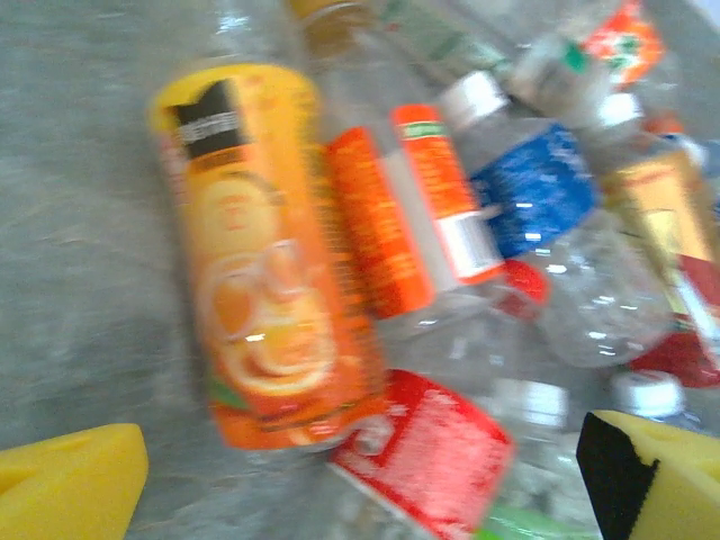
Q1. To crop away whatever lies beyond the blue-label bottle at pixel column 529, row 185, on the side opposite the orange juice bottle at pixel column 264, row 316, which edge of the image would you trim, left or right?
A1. Right

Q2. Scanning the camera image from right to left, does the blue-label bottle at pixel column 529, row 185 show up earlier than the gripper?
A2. Yes

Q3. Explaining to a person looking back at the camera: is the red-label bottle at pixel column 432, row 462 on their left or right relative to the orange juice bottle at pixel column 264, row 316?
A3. Left

